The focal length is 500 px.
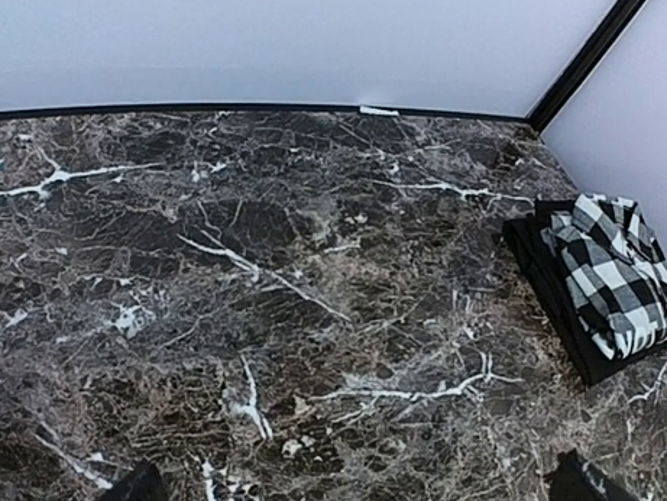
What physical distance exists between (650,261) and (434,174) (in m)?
0.331

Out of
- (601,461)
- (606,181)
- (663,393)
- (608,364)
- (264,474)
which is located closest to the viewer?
(264,474)

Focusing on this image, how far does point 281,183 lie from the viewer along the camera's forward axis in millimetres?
514

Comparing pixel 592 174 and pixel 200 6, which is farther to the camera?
pixel 592 174

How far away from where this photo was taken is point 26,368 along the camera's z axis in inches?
12.25

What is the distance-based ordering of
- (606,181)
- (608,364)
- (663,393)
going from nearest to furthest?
(608,364) → (663,393) → (606,181)

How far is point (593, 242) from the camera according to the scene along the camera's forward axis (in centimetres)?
55.6

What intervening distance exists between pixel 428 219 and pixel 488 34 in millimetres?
310

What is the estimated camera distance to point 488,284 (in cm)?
53.9

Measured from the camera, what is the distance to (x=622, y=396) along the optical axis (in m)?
0.514

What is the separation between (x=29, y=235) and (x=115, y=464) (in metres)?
0.204

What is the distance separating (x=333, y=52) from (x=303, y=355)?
14.75 inches

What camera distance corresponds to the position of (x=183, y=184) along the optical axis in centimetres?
46.5

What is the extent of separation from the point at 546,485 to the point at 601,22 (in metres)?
0.735

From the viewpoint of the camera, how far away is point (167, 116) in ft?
1.669

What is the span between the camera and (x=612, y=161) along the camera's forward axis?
76.5 cm

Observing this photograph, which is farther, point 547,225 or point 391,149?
point 391,149

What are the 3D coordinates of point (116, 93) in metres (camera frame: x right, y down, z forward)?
(-0.244, -0.173, 0.501)

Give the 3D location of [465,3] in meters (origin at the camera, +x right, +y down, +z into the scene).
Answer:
(0.174, -0.326, 0.587)

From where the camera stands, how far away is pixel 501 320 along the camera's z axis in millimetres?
515

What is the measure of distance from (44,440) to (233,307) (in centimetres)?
18.9

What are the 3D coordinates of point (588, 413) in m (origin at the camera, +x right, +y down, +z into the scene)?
(0.279, 0.183, 0.479)

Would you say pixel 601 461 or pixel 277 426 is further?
pixel 601 461
